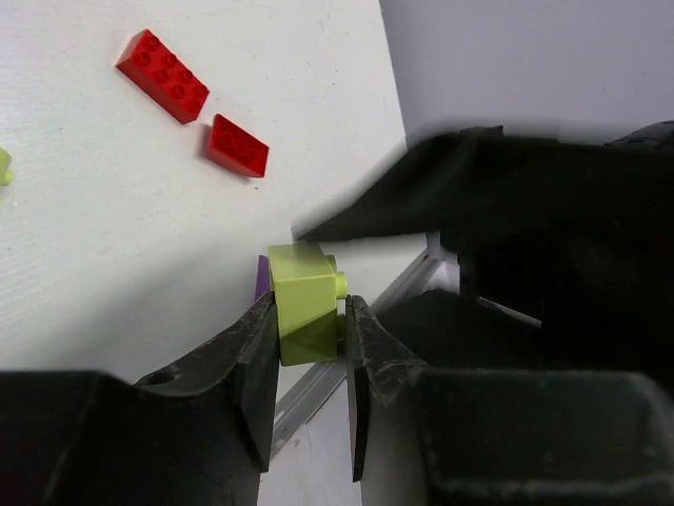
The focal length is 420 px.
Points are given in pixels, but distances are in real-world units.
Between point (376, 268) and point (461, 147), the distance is 18.1 in.
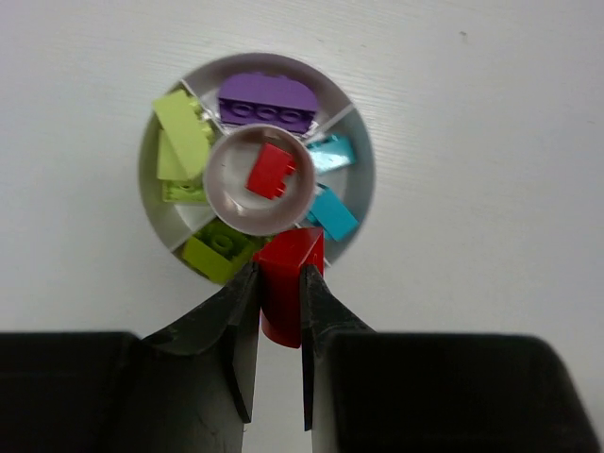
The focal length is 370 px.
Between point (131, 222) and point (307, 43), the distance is 8.3 in.
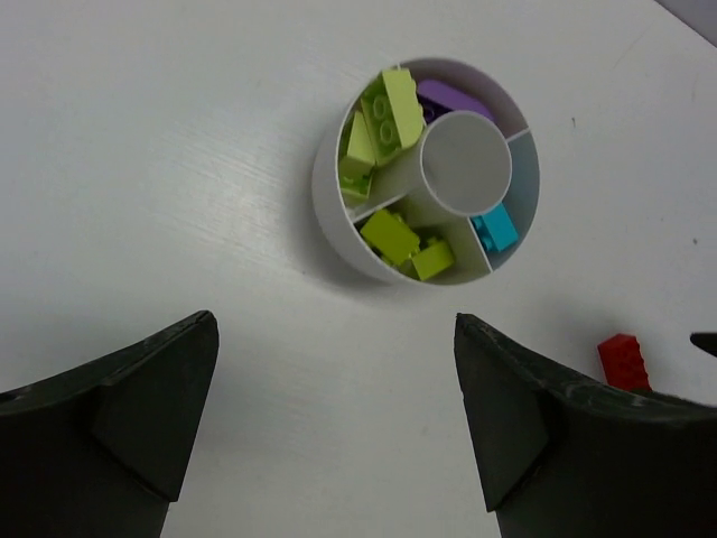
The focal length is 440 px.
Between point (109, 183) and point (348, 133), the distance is 6.8 in.
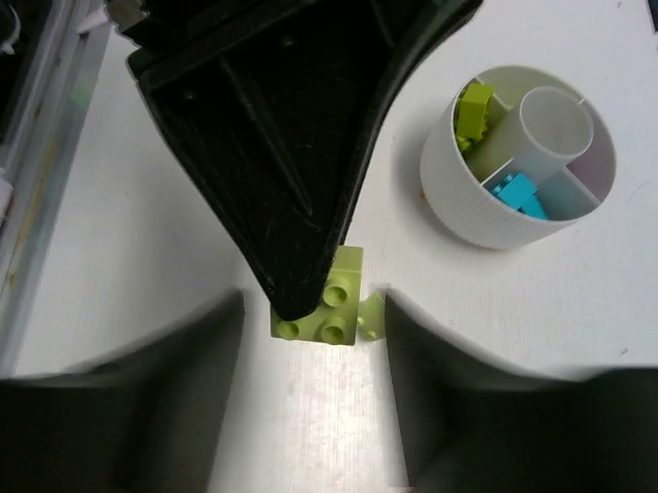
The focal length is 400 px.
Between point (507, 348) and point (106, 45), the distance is 19.1 in.
